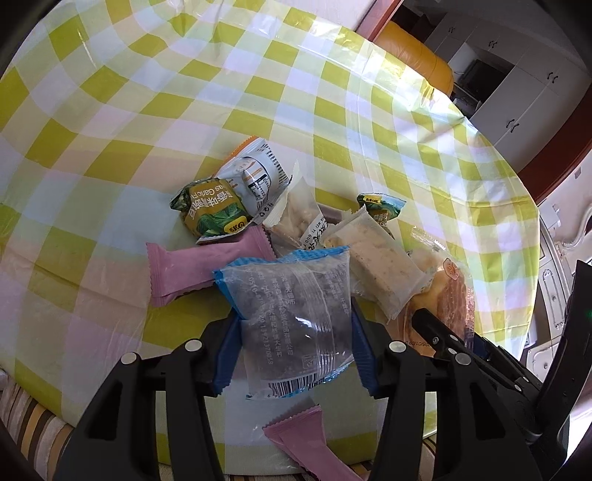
Operator: Distance of the surface at (370, 361) from camera < 3 centimeters?
Robot: No.
Operator: I'd like to know the distance between the blue-edged packet at pixel (292, 315) and the surface at (332, 55). (Unit: centimeters) No need to be exact.
Robot: Somewhere around 48 centimeters.
Operator: depth from camera for the surface at (143, 115)
(Unit: centimeters) No need to be exact.
Robot: The camera is 19 centimeters from the surface at (143, 115).
Operator: Find the distance between the surface at (370, 361) and the surface at (167, 121). (Unit: centimeters) No need to be exact.
Robot: 28 centimeters
Operator: In terms of distance from the camera, by what margin does the surface at (404, 142) exceed the blue-edged packet at pixel (292, 315), in centimeters? No need to be exact.
Robot: The surface at (404, 142) is 27 centimeters farther back.
Operator: Estimate depth: the surface at (332, 55). (Unit: centimeters) No need to be exact.
Robot: Roughly 33 centimeters from the viewpoint.
Operator: Quick one: depth of the surface at (358, 79), in centimeters? No need to be exact.
Robot: Maybe 36 centimeters.
